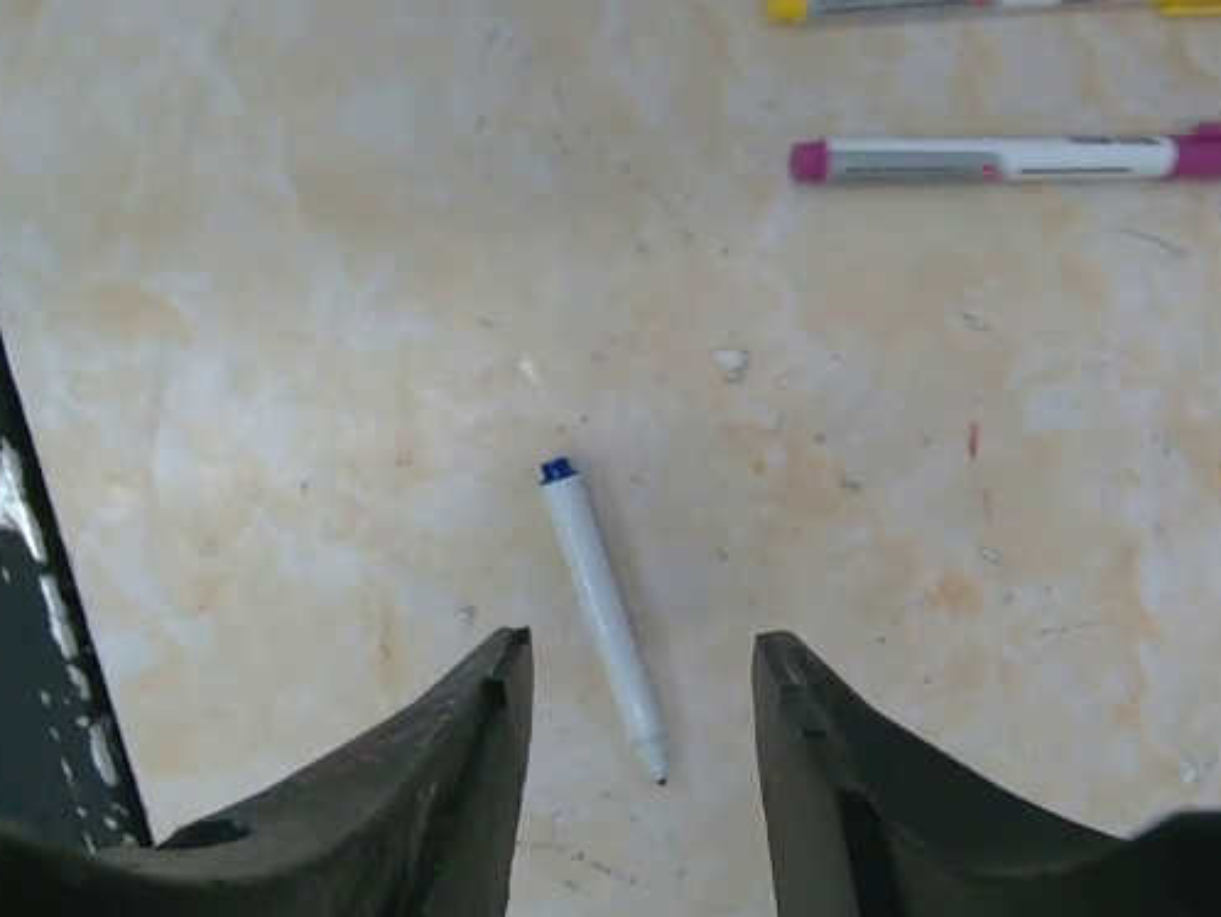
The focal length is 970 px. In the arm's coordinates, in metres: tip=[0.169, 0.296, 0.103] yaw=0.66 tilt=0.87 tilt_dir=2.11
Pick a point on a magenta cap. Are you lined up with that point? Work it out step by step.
Magenta cap: pixel (1217, 150)
Going straight down, the gripper lands at: (595, 593)
Gap right in the image ≈ 0.158 m
Gap up in the image ≈ 0.115 m
Image right, in the arm's axes = (cos(yaw), sin(yaw)) = (cos(0.66), sin(0.66)) = (0.790, 0.613)
Image up, in the arm's axes = (-sin(yaw), cos(yaw)) = (-0.613, 0.790)
Move = gap right × image right + gap up × image up = 0.158 × (0.790, 0.613) + 0.115 × (-0.613, 0.790) = (0.054, 0.188) m
Target = tip + move = (0.169, 0.296) + (0.054, 0.188) = (0.223, 0.484) m
Length of the move = √(0.054² + 0.188²) = 0.196 m
Lined up (within 0.02 m)? 0.196 ≥ 0.02, so no
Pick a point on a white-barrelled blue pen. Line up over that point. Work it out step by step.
White-barrelled blue pen: pixel (562, 489)
Going straight down, the gripper lands at: (595, 593)
Gap right in the image ≈ -0.009 m
Gap up in the image ≈ 0.026 m
Image right, in the arm's axes = (cos(yaw), sin(yaw)) = (cos(0.66), sin(0.66)) = (0.790, 0.613)
Image up, in the arm's axes = (-sin(yaw), cos(yaw)) = (-0.613, 0.790)
Move = gap right × image right + gap up × image up = -0.009 × (0.790, 0.613) + 0.026 × (-0.613, 0.790) = (-0.023, 0.015) m
Target = tip + move = (0.169, 0.296) + (-0.023, 0.015) = (0.146, 0.311) m
Length of the move = √((-0.023)² + 0.015²) = 0.027 m
Lined up before moving (within 0.02 m)? 0.027 ≥ 0.02, so no
